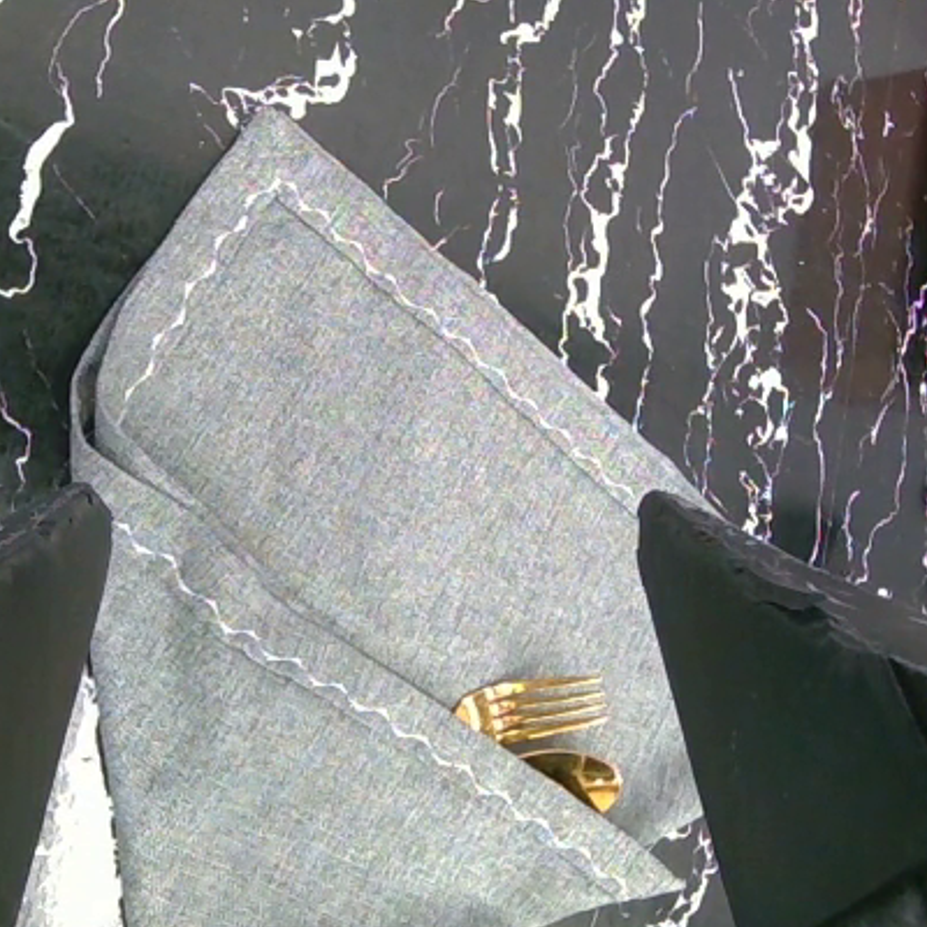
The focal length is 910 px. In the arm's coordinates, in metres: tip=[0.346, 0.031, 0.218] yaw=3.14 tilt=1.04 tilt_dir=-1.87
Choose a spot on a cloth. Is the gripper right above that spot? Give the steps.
Cloth: pixel (369, 497)
Where the gripper would land: (135, 491)
Error right in the picture ~ 0.098 m
Error up in the picture ~ -0.001 m
Picture right, in the arm's axes = (cos(yaw), sin(yaw)) = (cos(3.14), sin(3.14)) = (-1.000, 0.002)
Picture up, in the arm's axes = (-sin(yaw), cos(yaw)) = (-0.002, -1.000)
Move = error right * picture right + error up * picture up = 0.098 * (-1.000, 0.002) + (-0.001) * (-0.002, -1.000) = (-0.098, 0.001) m
Target = tip + move = (0.346, 0.031) + (-0.098, 0.001) = (0.248, 0.032) m
Length of the move = sqrt((-0.098)**2 + 0.001**2) = 0.098 m
Lined up (within 0.02 m)? 0.098 >= 0.02, so no
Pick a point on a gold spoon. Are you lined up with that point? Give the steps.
Gold spoon: pixel (585, 775)
Where the gripper would land: (135, 491)
Error right in the picture ~ 0.199 m
Error up in the picture ~ -0.123 m
Picture right, in the arm's axes = (cos(yaw), sin(yaw)) = (cos(3.14), sin(3.14)) = (-1.000, 0.002)
Picture up, in the arm's axes = (-sin(yaw), cos(yaw)) = (-0.002, -1.000)
Move = error right * picture right + error up * picture up = 0.199 * (-1.000, 0.002) + (-0.123) * (-0.002, -1.000) = (-0.199, 0.123) m
Target = tip + move = (0.346, 0.031) + (-0.199, 0.123) = (0.147, 0.154) m
Length of the move = sqrt((-0.199)**2 + 0.123**2) = 0.234 m
Lined up (within 0.02 m)? 0.234 >= 0.02, so no
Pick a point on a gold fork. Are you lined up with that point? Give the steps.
Gold fork: pixel (508, 712)
Where the gripper would land: (135, 491)
Error right in the picture ~ 0.167 m
Error up in the picture ~ -0.095 m
Picture right, in the arm's axes = (cos(yaw), sin(yaw)) = (cos(3.14), sin(3.14)) = (-1.000, 0.002)
Picture up, in the arm's axes = (-sin(yaw), cos(yaw)) = (-0.002, -1.000)
Move = error right * picture right + error up * picture up = 0.167 * (-1.000, 0.002) + (-0.095) * (-0.002, -1.000) = (-0.167, 0.095) m
Target = tip + move = (0.346, 0.031) + (-0.167, 0.095) = (0.179, 0.126) m
Length of the move = sqrt((-0.167)**2 + 0.095**2) = 0.192 m
Lined up (within 0.02 m)? 0.192 >= 0.02, so no
